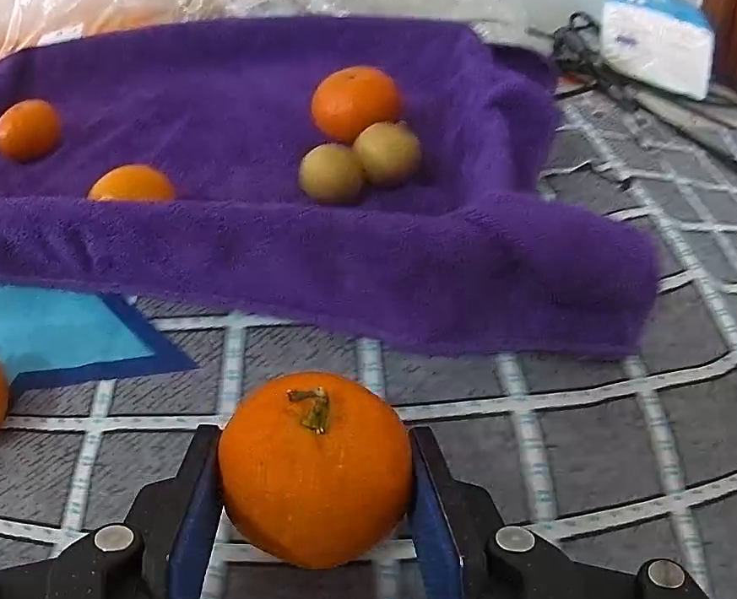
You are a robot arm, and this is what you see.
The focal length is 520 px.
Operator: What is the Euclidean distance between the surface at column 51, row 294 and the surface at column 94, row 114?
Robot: About 15.6 cm apart.
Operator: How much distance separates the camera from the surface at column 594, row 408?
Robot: 14.4 cm.
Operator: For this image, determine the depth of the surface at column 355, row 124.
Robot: Roughly 22.5 cm from the viewpoint.
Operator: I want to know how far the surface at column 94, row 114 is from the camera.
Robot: Close to 27.5 cm.
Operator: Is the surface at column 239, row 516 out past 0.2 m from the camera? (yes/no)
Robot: No
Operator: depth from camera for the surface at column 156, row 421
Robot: Roughly 14.3 cm.
